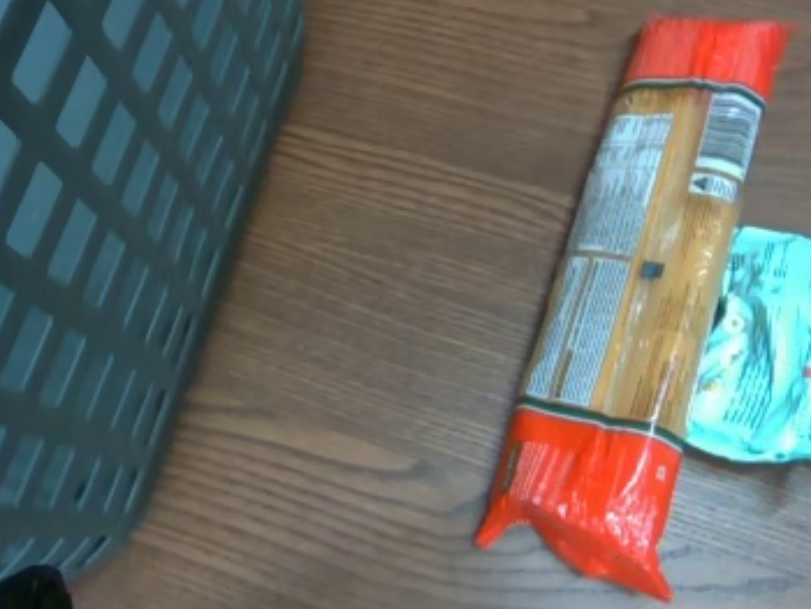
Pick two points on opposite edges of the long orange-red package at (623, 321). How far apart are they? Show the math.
Physical size: about 28.3 cm
Endpoints: (573, 566), (686, 19)
Apparent size = sqrt((686 - 573)^2 + (566 - 19)^2) = 559 px
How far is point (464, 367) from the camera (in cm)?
38.5
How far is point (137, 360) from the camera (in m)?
0.298
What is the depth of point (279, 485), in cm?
37.2
